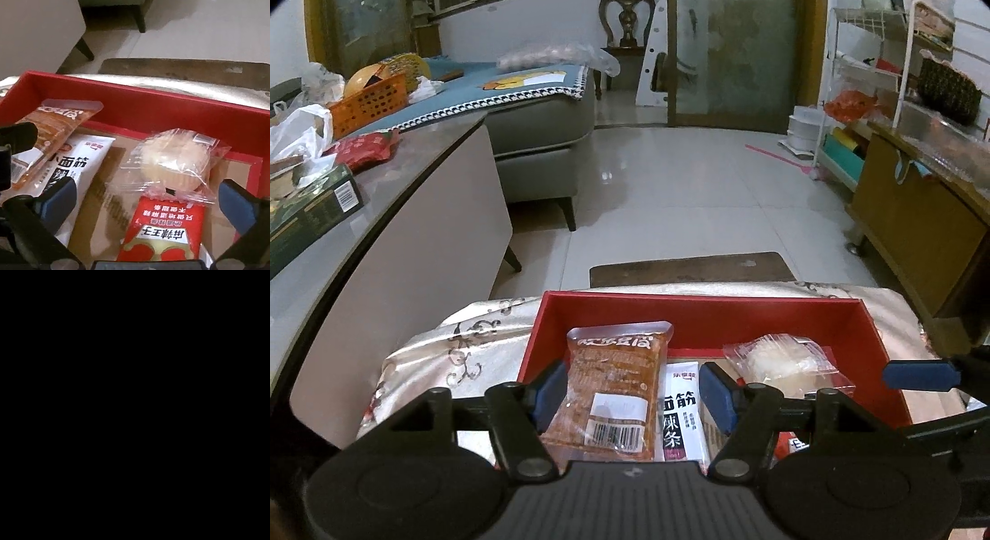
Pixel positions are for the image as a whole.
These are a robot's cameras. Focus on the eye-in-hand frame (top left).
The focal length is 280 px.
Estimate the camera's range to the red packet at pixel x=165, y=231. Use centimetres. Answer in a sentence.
The estimated depth of the red packet at pixel x=165, y=231 from the camera is 20.4 cm.
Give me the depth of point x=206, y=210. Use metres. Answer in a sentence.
The camera sees point x=206, y=210 at a depth of 0.239 m.
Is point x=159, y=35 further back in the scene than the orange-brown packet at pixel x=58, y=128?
Yes
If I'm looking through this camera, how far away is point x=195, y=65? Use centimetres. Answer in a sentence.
The z-distance from the camera to point x=195, y=65 is 40.7 cm.
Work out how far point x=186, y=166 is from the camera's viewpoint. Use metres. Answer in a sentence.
From the viewpoint of this photo, point x=186, y=166 is 0.197 m away.
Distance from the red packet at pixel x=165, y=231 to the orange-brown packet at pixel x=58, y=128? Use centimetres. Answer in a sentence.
As the crow flies, the orange-brown packet at pixel x=58, y=128 to the red packet at pixel x=165, y=231 is 13.9 cm.
